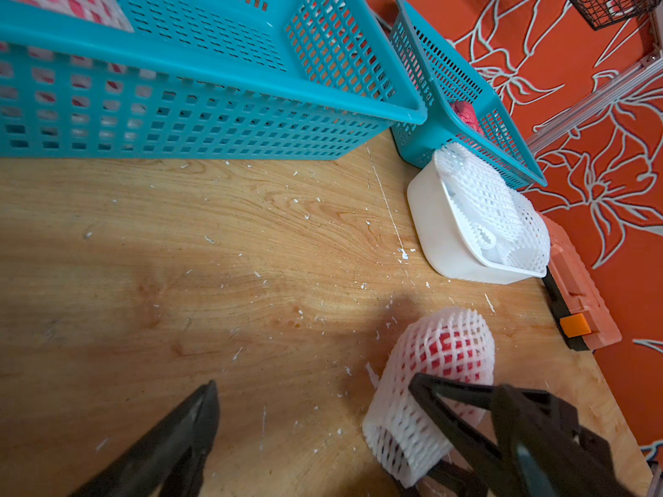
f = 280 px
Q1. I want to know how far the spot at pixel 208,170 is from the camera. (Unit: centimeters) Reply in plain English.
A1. The camera is separated from the spot at pixel 208,170 by 22.6 cm.

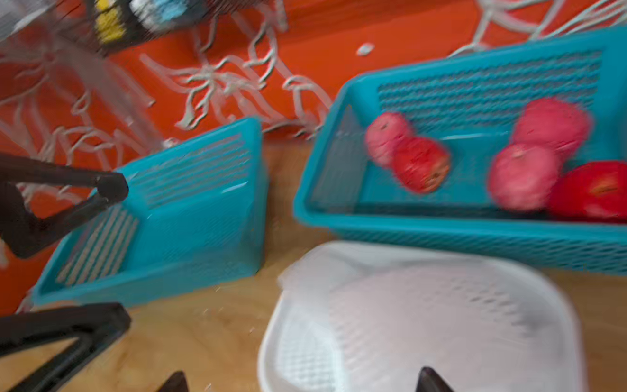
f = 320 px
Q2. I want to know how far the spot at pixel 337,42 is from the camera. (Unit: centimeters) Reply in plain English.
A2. The camera is separated from the spot at pixel 337,42 by 49.3 cm.

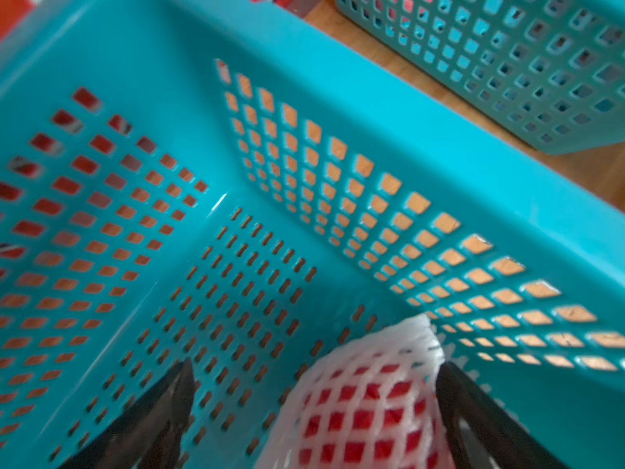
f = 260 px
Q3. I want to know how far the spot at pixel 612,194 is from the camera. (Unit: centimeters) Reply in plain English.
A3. The camera is separated from the spot at pixel 612,194 by 16.2 cm.

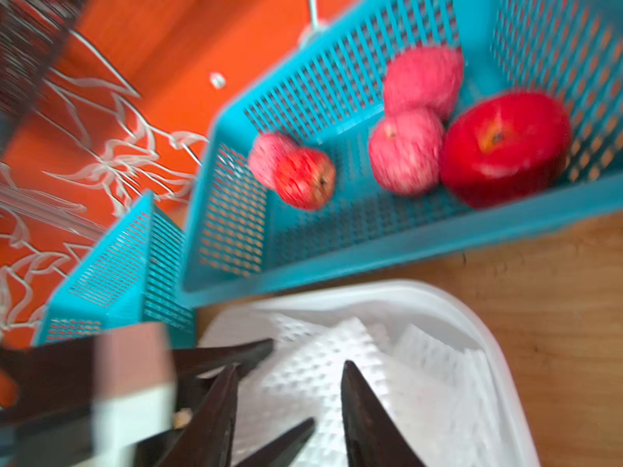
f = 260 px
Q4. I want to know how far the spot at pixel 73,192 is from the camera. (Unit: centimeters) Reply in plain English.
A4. The camera is separated from the spot at pixel 73,192 by 57.1 cm.

